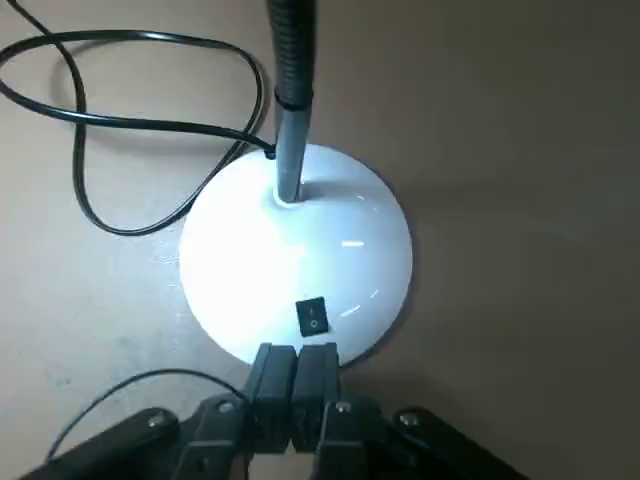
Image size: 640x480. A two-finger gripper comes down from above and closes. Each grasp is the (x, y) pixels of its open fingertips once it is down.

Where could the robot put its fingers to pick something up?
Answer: [[279, 317], [345, 312]]

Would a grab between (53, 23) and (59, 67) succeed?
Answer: Yes

